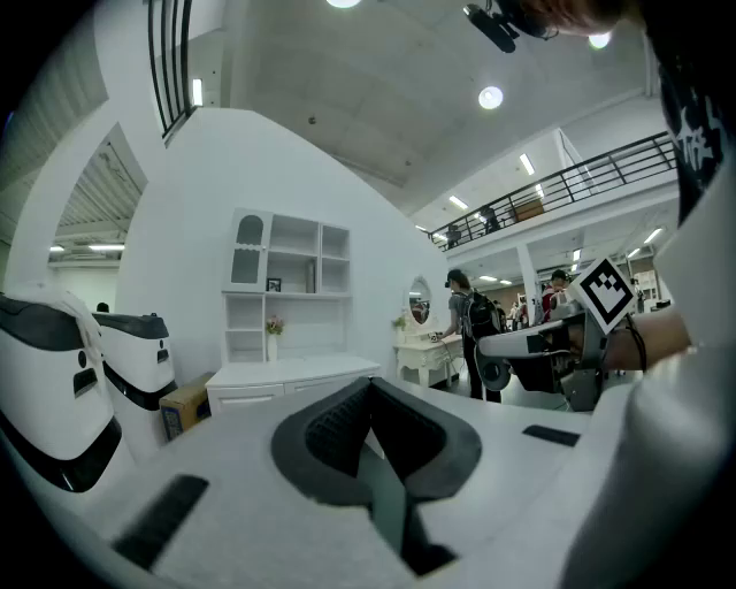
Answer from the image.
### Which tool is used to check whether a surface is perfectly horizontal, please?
A spirit level

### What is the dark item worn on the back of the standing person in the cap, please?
A backpack

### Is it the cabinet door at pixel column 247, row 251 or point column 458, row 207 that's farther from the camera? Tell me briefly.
Farther: point column 458, row 207

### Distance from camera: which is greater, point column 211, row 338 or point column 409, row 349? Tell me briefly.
Point column 409, row 349, I'd say.

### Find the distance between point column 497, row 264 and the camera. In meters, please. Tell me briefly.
About 4.43 metres from the camera.

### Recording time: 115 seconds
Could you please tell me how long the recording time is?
115 seconds

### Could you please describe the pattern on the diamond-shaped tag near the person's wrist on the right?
Black and white blocky marker pattern

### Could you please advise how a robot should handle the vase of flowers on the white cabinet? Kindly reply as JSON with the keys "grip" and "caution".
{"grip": "hold the vase gently around its body and keep it upright", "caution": "avoid squeezing hard or knocking the flowers"}

